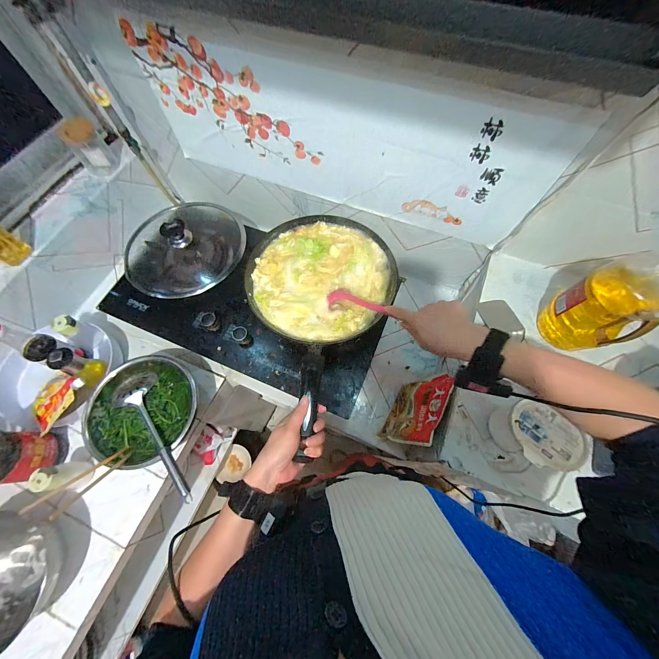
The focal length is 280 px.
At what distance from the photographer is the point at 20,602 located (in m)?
0.55

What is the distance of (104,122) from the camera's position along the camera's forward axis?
30.15 inches

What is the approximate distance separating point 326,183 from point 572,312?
0.56m

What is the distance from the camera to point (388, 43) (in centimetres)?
44.3

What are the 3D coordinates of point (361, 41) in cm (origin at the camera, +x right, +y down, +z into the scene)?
(5.1, -46.8, 45.5)

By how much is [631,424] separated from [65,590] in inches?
37.82

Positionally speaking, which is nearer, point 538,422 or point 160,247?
point 538,422

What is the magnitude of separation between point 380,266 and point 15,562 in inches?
38.14

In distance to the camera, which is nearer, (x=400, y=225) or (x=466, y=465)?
(x=466, y=465)

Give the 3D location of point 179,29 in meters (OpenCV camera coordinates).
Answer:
(-0.265, -0.530, 0.496)

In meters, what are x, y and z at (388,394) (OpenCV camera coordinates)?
(0.151, 0.166, 0.719)

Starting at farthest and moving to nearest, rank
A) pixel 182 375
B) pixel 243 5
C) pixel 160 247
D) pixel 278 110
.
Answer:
pixel 160 247
pixel 182 375
pixel 278 110
pixel 243 5

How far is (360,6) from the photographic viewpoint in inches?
16.76

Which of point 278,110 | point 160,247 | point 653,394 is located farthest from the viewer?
point 160,247

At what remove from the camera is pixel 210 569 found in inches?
13.21

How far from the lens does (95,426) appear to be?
609 millimetres

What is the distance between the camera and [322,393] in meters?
0.63

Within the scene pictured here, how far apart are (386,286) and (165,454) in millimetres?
576

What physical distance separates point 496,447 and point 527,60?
573 millimetres

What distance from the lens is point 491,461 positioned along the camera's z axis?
49.0cm

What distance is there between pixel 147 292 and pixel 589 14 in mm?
879

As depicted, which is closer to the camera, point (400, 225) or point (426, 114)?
point (426, 114)

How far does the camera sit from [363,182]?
24.65 inches
